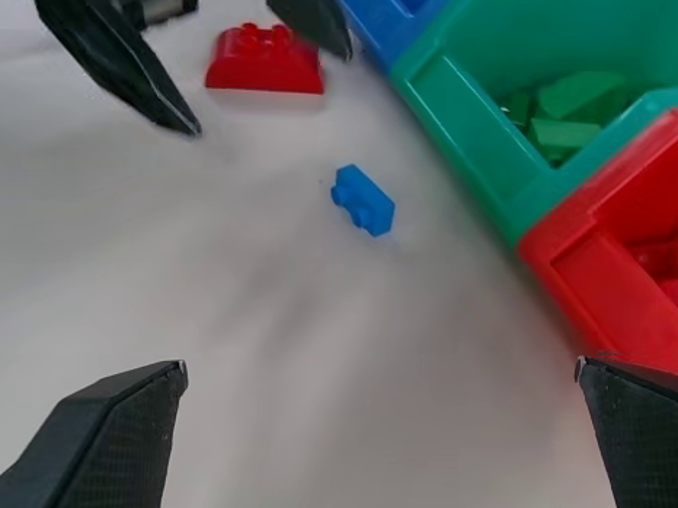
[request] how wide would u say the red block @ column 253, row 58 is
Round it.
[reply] around 0.03 meters
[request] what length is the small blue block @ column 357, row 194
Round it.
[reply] around 0.03 meters
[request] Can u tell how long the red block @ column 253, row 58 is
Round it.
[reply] around 0.05 meters
